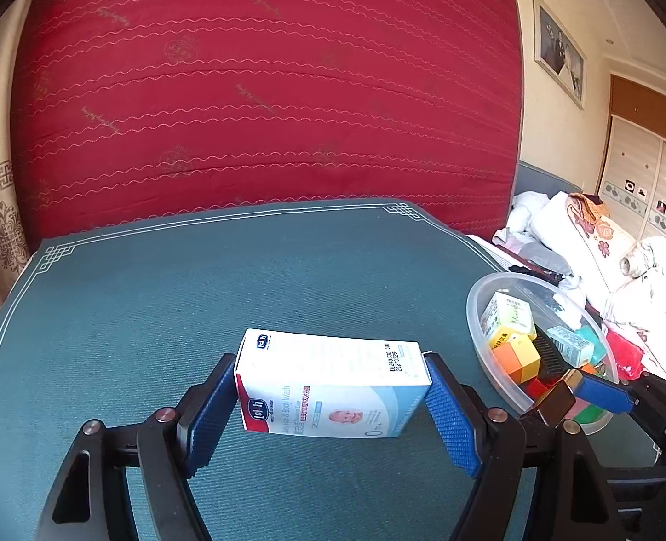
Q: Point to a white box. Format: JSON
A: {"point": [334, 380]}
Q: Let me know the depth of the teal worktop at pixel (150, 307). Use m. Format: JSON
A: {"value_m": 0.244}
